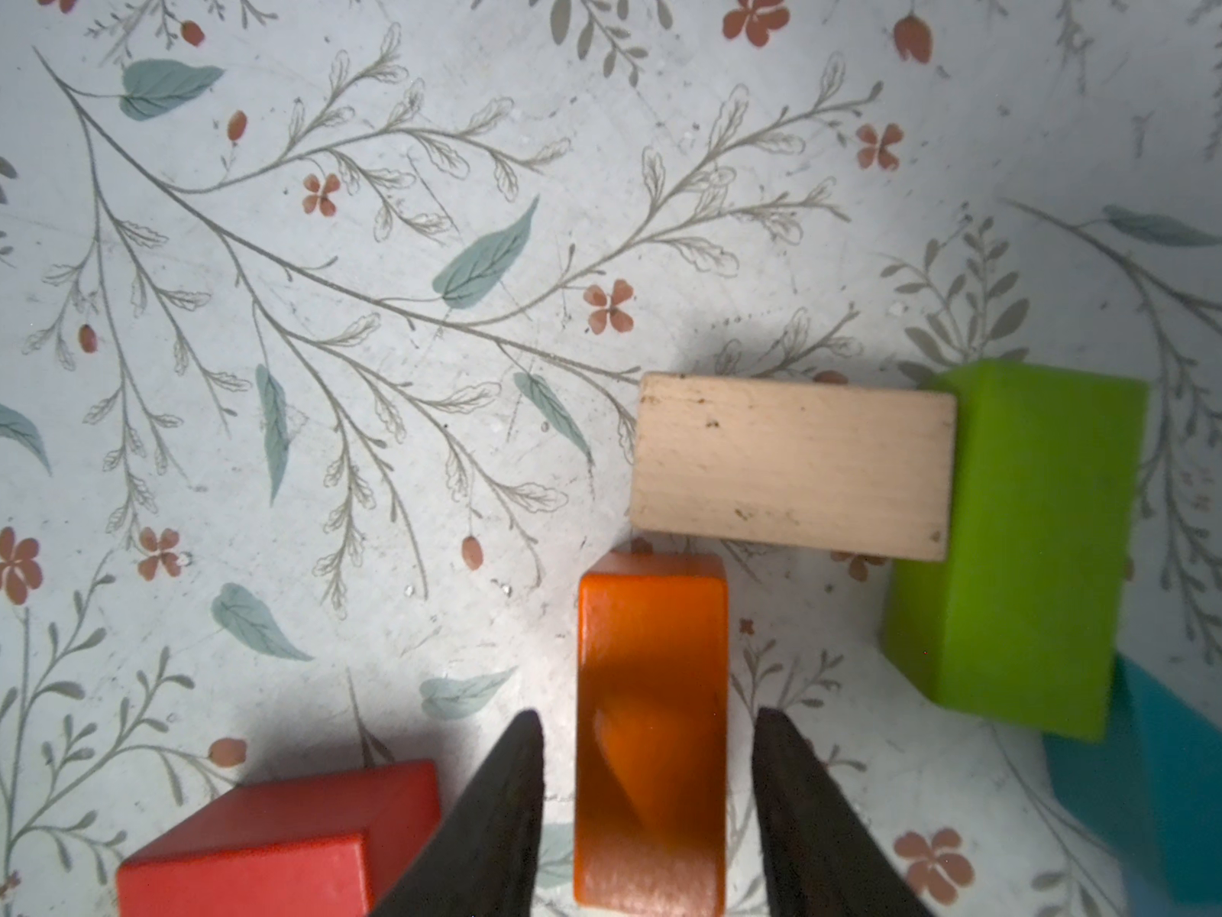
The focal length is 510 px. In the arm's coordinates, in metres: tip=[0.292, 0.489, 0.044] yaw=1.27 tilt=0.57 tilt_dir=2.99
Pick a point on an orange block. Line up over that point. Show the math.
Orange block: pixel (651, 626)
Going straight down, the gripper lands at: (658, 739)
Gap right in the image ≈ -0.001 m
Gap up in the image ≈ 0.020 m
Image right, in the arm's axes = (cos(yaw), sin(yaw)) = (cos(1.27), sin(1.27)) = (0.296, 0.955)
Image up, in the arm's axes = (-sin(yaw), cos(yaw)) = (-0.955, 0.296)
Move = gap right · image right + gap up · image up = -0.001 · (0.296, 0.955) + 0.020 · (-0.955, 0.296) = (-0.019, 0.005) m
Goal = tip + move = (0.292, 0.489) + (-0.019, 0.005) = (0.273, 0.494) m
Length of the move = √((-0.019)² + 0.005²) = 0.01965 m
Lined up to begin with (within 0.02 m)? 0.01965 < 0.02, so yes
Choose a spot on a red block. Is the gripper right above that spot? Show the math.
Red block: pixel (286, 843)
Going straight down, the gripper lands at: (658, 739)
Gap right in the image ≈ -0.076 m
Gap up in the image ≈ -0.024 m
Image right, in the arm's axes = (cos(yaw), sin(yaw)) = (cos(1.27), sin(1.27)) = (0.296, 0.955)
Image up, in the arm's axes = (-sin(yaw), cos(yaw)) = (-0.955, 0.296)
Move = gap right · image right + gap up · image up = -0.076 · (0.296, 0.955) + (-0.024) · (-0.955, 0.296) = (0.000, -0.080) m
Goal = tip + move = (0.292, 0.489) + (0.000, -0.080) = (0.292, 0.409) m
Length of the move = √(0.000² + (-0.080)²) = 0.080 m
Lined up (within 0.02 m)? 0.080 ≥ 0.02, so no
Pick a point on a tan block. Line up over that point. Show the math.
Tan block: pixel (790, 464)
Going straight down, the gripper lands at: (658, 739)
Gap right in the image ≈ 0.026 m
Gap up in the image ≈ 0.049 m
Image right, in the arm's axes = (cos(yaw), sin(yaw)) = (cos(1.27), sin(1.27)) = (0.296, 0.955)
Image up, in the arm's axes = (-sin(yaw), cos(yaw)) = (-0.955, 0.296)
Move = gap right · image right + gap up · image up = 0.026 · (0.296, 0.955) + 0.049 · (-0.955, 0.296) = (-0.039, 0.039) m
Goal = tip + move = (0.292, 0.489) + (-0.039, 0.039) = (0.253, 0.528) m
Length of the move = √((-0.039)² + 0.039²) = 0.055 m
Lined up to begin with (within 0.02 m)? 0.055 ≥ 0.02, so no
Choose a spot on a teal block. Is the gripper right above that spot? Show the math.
Teal block: pixel (1215, 793)
Going straight down, the gripper lands at: (658, 739)
Gap right in the image ≈ 0.095 m
Gap up in the image ≈ -0.004 m
Image right, in the arm's axes = (cos(yaw), sin(yaw)) = (cos(1.27), sin(1.27)) = (0.296, 0.955)
Image up, in the arm's axes = (-sin(yaw), cos(yaw)) = (-0.955, 0.296)
Move = gap right · image right + gap up · image up = 0.095 · (0.296, 0.955) + (-0.004) · (-0.955, 0.296) = (0.032, 0.090) m
Goal = tip + move = (0.292, 0.489) + (0.032, 0.090) = (0.324, 0.579) m
Length of the move = √(0.032² + 0.090²) = 0.096 m
Lined up (within 0.02 m)? 0.096 ≥ 0.02, so no
